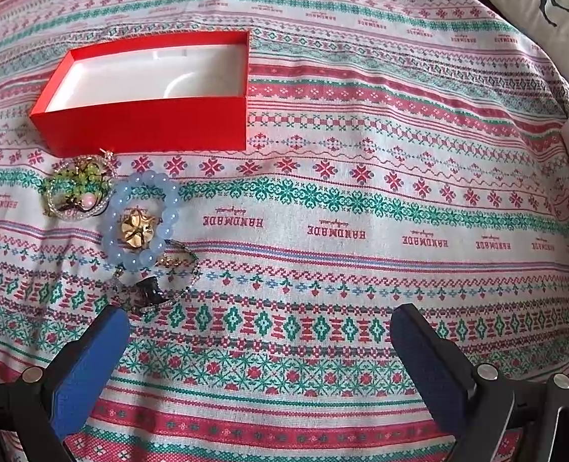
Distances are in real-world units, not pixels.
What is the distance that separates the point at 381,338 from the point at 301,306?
0.057m

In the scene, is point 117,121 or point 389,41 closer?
point 117,121

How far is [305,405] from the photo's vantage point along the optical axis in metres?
0.155

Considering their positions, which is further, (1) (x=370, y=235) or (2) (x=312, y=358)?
(1) (x=370, y=235)

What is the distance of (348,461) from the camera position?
5.64 inches

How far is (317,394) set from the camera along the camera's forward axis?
0.524 ft

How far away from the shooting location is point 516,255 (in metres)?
0.215

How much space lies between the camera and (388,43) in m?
0.337

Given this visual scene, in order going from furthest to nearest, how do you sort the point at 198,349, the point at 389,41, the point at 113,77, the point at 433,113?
the point at 389,41 → the point at 433,113 → the point at 113,77 → the point at 198,349

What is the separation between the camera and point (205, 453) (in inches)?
5.38

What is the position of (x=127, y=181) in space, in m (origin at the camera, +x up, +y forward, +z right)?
(0.037, 0.214, -0.121)

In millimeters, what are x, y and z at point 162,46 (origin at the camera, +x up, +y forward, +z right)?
(170, 231, -109)

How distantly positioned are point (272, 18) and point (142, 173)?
26.7cm

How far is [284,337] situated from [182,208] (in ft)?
0.372

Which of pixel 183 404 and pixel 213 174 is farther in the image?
pixel 213 174

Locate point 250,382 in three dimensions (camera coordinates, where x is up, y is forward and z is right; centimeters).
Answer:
(-8.4, 15.6, -1.8)

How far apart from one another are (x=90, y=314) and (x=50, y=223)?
9.0 centimetres

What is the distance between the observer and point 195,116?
20.2 centimetres

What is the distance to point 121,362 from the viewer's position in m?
0.154

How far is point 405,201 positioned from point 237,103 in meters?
0.148

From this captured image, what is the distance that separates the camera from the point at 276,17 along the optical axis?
12.95 inches

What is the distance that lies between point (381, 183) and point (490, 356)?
0.527 feet

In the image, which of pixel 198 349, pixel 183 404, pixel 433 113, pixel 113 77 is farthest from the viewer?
pixel 433 113
